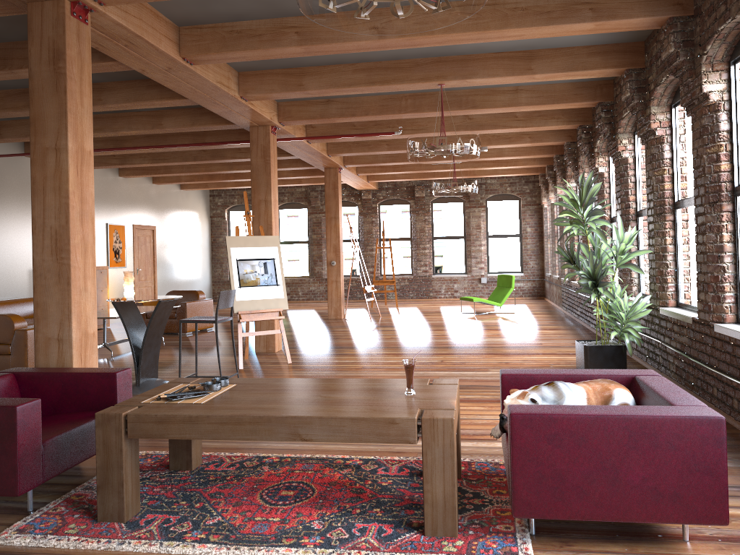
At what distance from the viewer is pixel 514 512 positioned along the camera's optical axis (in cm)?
272

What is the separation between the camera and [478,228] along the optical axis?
17.3 meters

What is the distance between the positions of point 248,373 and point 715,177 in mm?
4973

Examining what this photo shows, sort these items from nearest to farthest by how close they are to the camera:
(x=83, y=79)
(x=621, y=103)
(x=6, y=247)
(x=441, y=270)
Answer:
(x=83, y=79)
(x=621, y=103)
(x=6, y=247)
(x=441, y=270)

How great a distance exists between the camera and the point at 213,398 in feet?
11.1

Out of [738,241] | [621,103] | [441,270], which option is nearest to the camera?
[738,241]

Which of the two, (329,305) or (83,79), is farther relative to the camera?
(329,305)

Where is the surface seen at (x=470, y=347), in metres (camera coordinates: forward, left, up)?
(8.63, -1.35, -1.35)

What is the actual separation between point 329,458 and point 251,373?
333cm

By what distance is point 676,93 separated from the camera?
20.2 feet

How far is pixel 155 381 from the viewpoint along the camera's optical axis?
20.9 ft

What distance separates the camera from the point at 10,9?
4.61 metres

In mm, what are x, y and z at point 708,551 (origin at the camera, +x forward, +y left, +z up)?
(2697, -1427, -1280)

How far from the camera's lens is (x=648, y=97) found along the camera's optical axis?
6421 mm

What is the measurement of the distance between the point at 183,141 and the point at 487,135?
512 cm

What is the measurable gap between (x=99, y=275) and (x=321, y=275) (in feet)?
22.6

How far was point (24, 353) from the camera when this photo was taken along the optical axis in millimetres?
7112

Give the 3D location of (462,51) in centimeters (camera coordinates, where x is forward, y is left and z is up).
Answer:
(670, -97, 205)

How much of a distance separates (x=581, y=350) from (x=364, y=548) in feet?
14.6

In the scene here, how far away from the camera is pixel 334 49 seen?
5.69 meters

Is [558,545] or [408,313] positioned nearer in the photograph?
[558,545]

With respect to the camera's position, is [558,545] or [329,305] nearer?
[558,545]

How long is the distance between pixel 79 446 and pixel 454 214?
14.7 m
